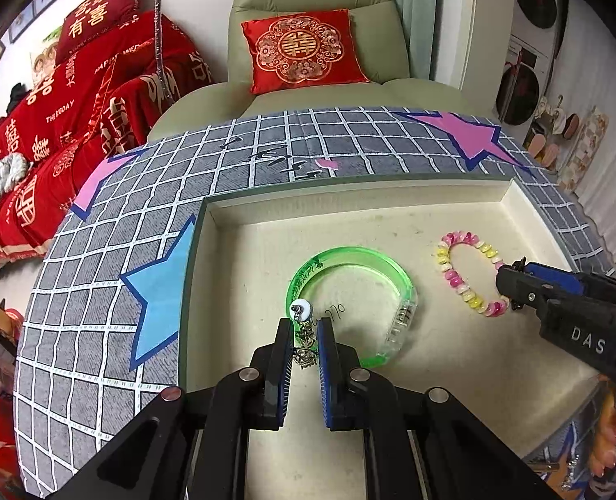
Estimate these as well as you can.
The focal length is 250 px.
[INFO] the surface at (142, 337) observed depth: 144 mm
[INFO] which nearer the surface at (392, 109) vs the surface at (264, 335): the surface at (264, 335)
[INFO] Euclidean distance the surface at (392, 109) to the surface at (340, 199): 268 mm
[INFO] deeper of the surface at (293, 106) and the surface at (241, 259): the surface at (293, 106)
